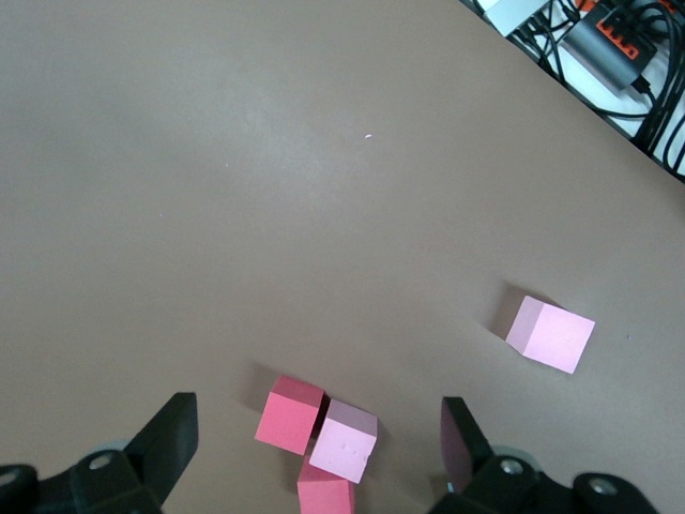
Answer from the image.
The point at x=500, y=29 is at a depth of 0.498 meters.
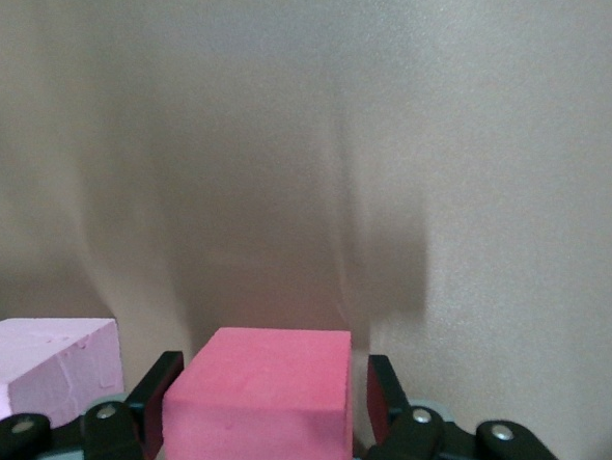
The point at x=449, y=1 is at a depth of 0.151 meters.
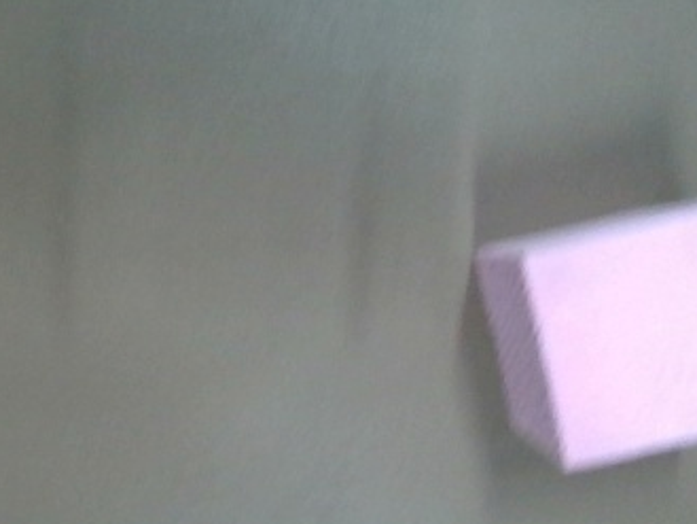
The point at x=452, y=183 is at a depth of 0.279 meters.
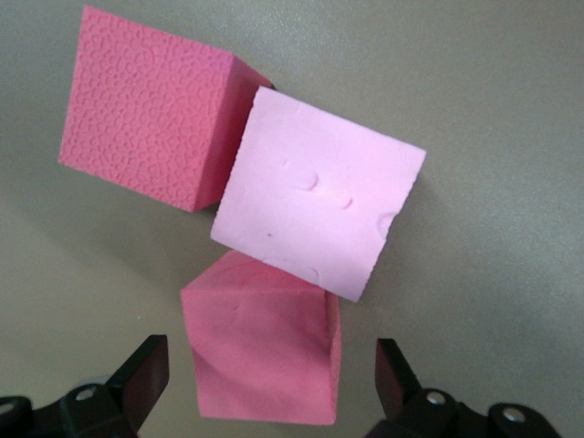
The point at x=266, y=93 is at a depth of 0.123 meters.
